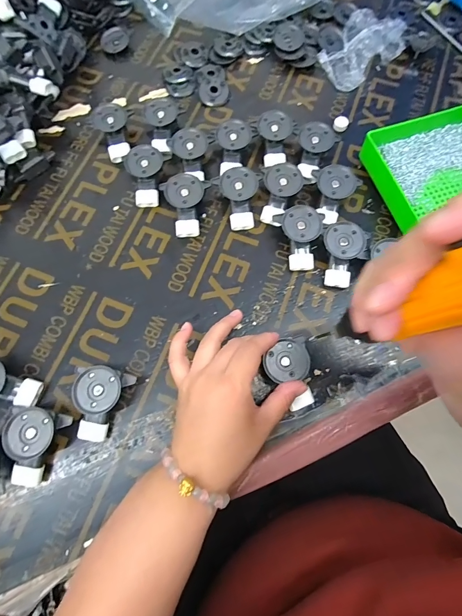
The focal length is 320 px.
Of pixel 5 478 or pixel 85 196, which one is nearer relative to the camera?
pixel 5 478

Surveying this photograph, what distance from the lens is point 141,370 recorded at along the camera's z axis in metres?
0.32

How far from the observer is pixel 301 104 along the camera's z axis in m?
0.43

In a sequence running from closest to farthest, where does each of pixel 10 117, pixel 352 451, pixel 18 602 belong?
pixel 18 602
pixel 10 117
pixel 352 451

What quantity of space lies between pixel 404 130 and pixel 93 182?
0.39 metres

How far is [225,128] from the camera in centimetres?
38.2

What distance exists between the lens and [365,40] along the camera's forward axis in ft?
1.43

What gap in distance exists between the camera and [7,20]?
41.4 cm

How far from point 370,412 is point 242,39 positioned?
523 millimetres

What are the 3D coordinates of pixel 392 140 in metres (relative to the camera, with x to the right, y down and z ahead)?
(0.197, -0.204, 0.388)

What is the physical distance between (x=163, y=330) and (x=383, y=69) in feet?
1.55

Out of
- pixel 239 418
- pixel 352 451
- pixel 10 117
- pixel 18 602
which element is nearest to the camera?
pixel 239 418

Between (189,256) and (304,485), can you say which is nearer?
(189,256)

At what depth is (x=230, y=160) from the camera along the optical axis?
1.261 ft

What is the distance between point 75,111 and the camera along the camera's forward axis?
42.9 cm

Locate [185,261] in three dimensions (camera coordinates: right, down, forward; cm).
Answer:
(-5.2, -5.2, 36.1)

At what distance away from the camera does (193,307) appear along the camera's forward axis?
1.130 feet

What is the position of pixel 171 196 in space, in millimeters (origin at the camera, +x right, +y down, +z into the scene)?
(-66, -124, 355)

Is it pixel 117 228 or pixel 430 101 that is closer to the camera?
pixel 117 228

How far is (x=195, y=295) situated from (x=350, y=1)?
1.695ft

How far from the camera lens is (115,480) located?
0.29 meters

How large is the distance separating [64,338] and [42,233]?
0.13 m

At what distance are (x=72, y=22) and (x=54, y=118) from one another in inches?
6.00
